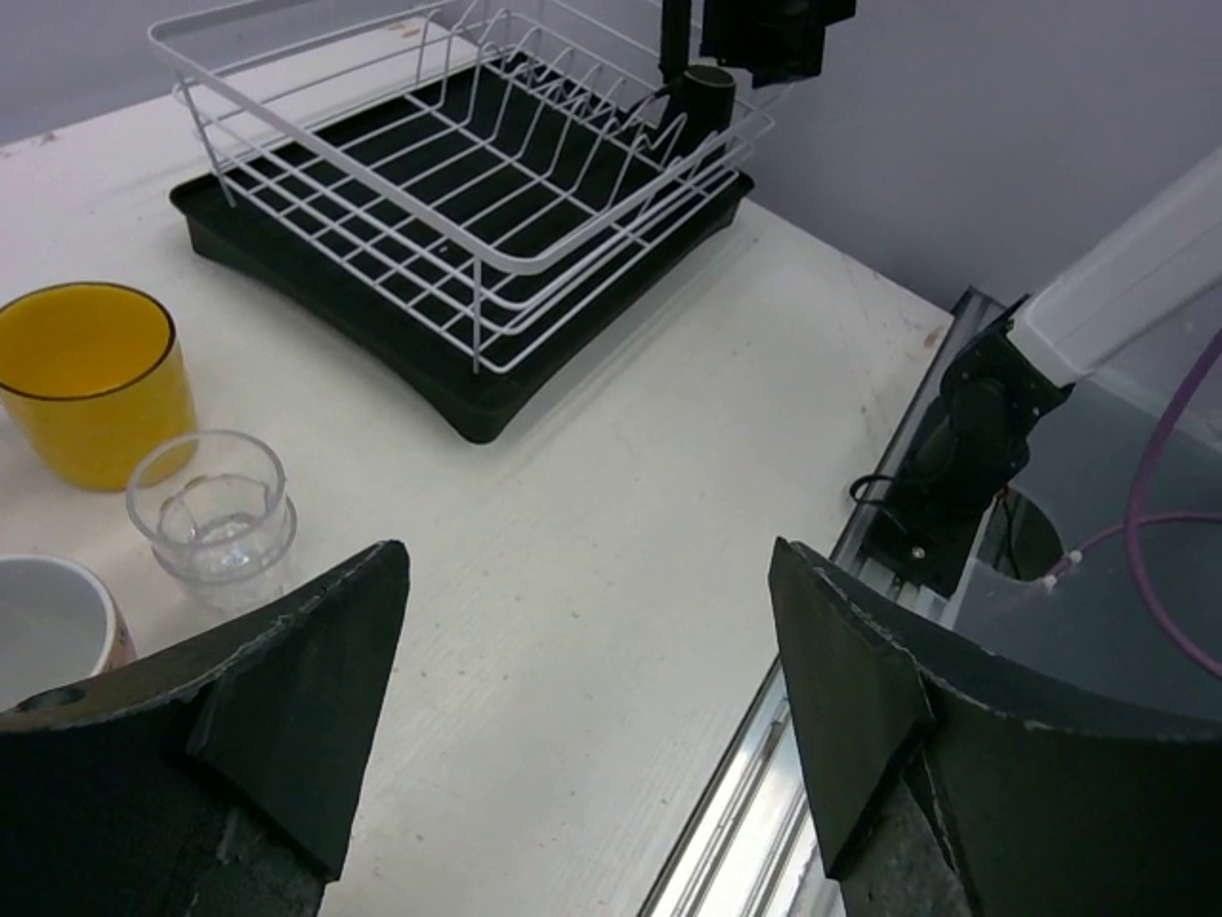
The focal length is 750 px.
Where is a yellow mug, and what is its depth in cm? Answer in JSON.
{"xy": [79, 400], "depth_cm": 36.2}
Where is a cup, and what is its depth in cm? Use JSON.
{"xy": [218, 514], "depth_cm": 38.2}
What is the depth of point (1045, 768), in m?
0.059
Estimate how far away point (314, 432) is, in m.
0.483
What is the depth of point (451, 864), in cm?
35.4
